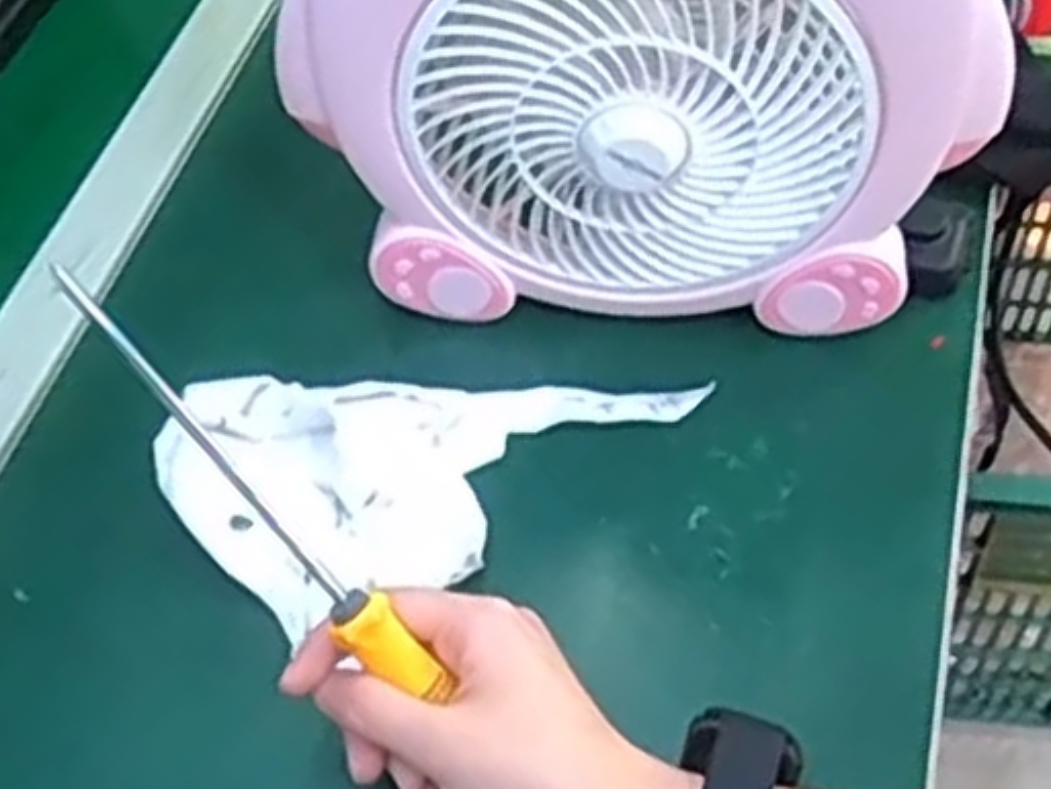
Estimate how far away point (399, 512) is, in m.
0.549
